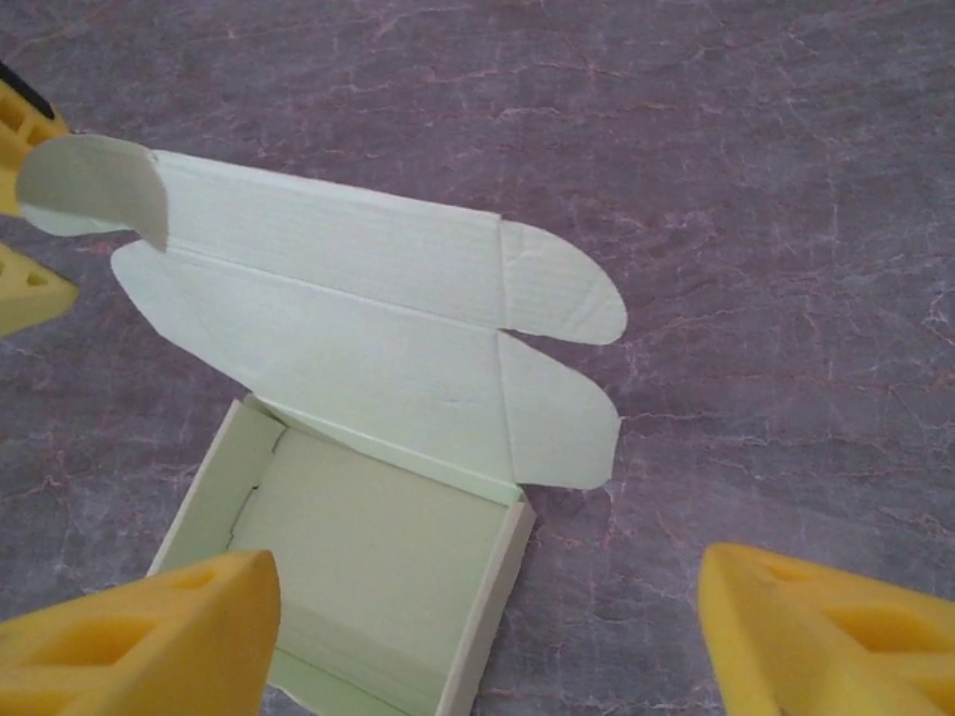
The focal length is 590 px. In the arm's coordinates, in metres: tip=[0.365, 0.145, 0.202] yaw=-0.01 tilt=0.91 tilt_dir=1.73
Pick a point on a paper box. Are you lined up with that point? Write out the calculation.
Paper box: at (393, 428)
Spot straight below the gripper: (572, 607)
Offset right in the picture: about -0.068 m
Offset up in the picture: about 0.069 m
Picture right, in the arm's axes = (cos(yaw), sin(yaw)) = (cos(-0.01), sin(-0.01)) = (1.000, -0.010)
Picture up, in the arm's axes = (-sin(yaw), cos(yaw)) = (0.010, 1.000)
Move = offset right * picture right + offset up * picture up = -0.068 * (1.000, -0.010) + 0.069 * (0.010, 1.000) = (-0.067, 0.070) m
Target = tip + move = (0.365, 0.145) + (-0.067, 0.070) = (0.298, 0.215) m
Length of the move = sqrt((-0.067)^2 + 0.070^2) = 0.097 m
Lined up (within 0.02 m)? 0.097 >= 0.02, so no
